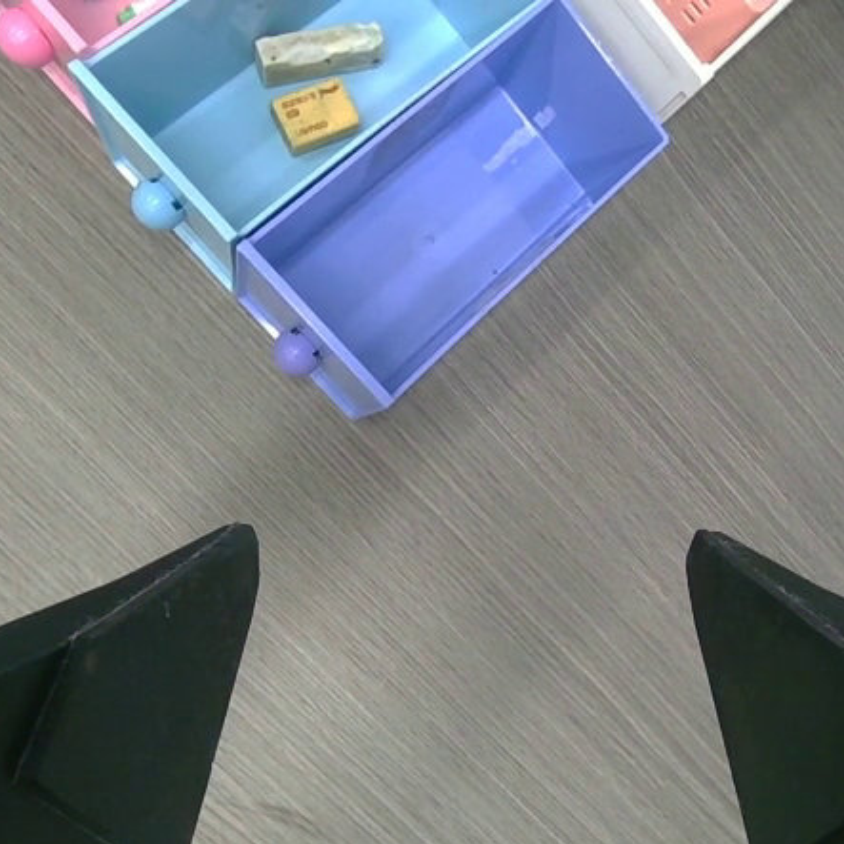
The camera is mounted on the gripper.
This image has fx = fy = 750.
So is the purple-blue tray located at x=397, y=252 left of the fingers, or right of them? Left.
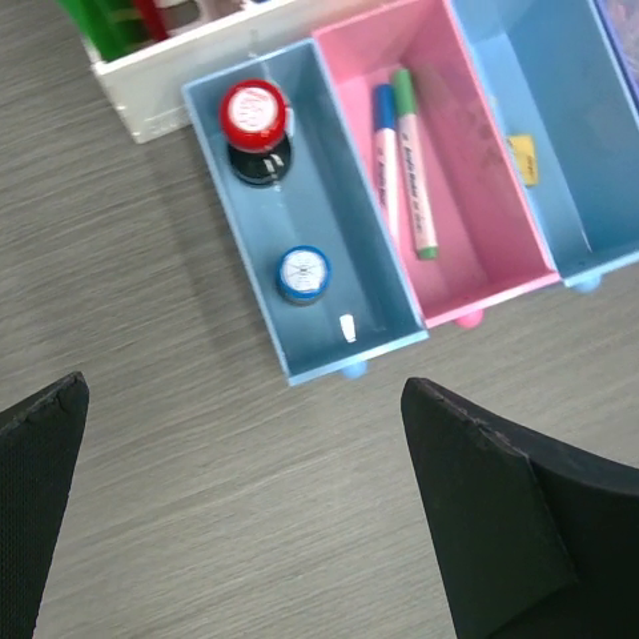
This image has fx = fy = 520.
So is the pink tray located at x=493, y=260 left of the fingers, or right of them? Right.
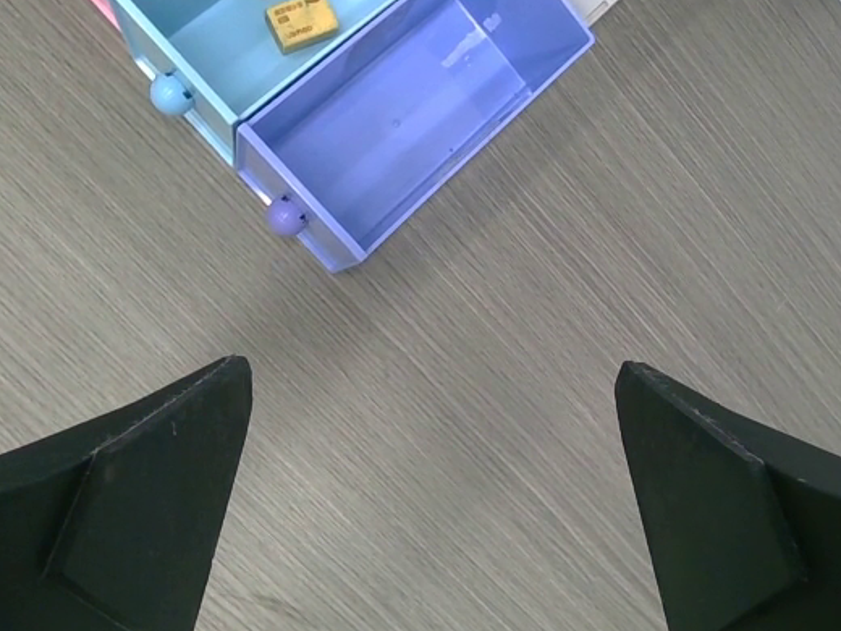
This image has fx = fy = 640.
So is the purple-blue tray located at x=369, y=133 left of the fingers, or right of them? Left.
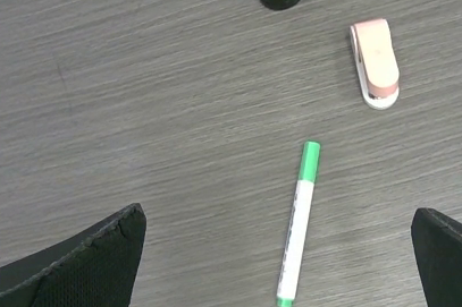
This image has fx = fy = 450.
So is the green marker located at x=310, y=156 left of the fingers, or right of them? Right.
